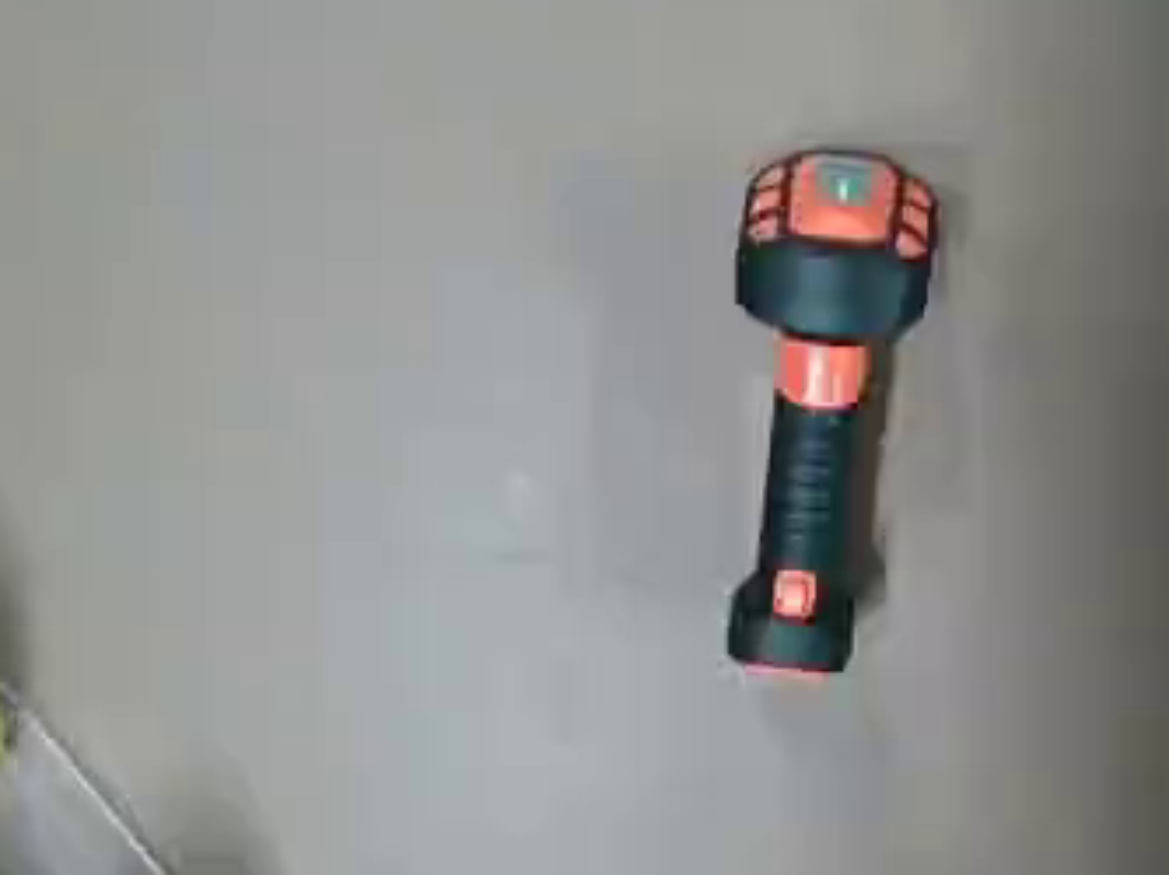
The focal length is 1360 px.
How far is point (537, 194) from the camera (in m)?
0.540
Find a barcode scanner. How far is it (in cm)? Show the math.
Position in the image: (810, 428)
Edge pixels: (807, 674), (844, 150)
Apparent size = √((844 − 807)² + (674 − 150)²) = 525 px
Real size ≈ 19.3 cm
Distance = focal length × real size / apparent size = 1360 × 19.3 / 525 = 50.0 cm
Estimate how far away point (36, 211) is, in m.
0.546
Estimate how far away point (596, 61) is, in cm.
52.8
